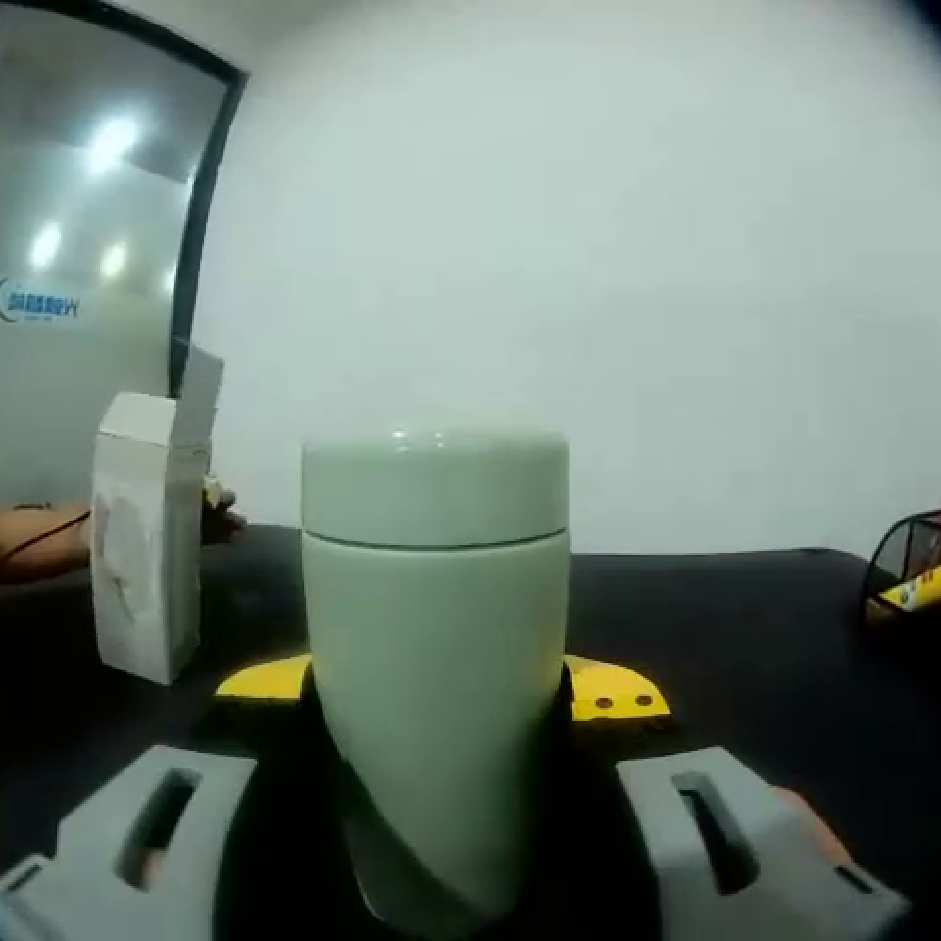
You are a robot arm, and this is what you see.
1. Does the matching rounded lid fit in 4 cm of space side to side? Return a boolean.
True
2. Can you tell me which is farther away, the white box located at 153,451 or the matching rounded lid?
The white box
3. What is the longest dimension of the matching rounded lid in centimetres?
5.0 cm
